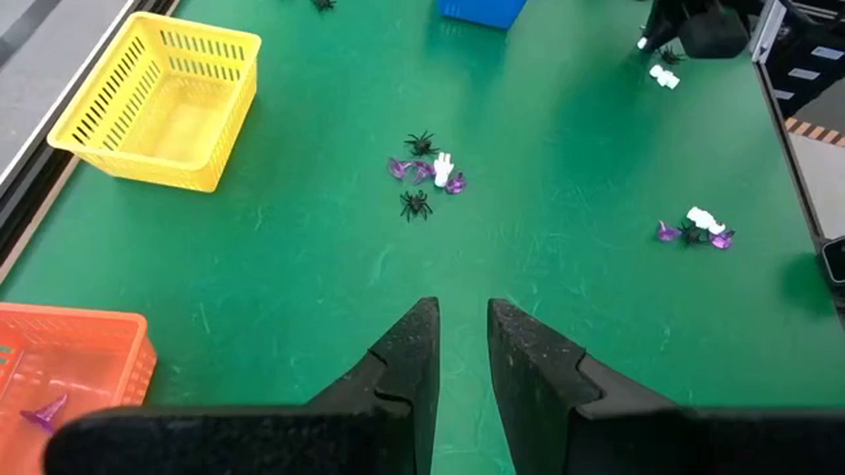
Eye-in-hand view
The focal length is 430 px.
| the purple trinket located at [40, 412] side relative to gripper (left/right) | Left |
| fingers to the purple trinket located at [40, 412] forward along the gripper's pointing direction | 12.6 cm |
| up-down alignment to the purple trinket located at [40, 412], tool frame | 14.5 cm down |
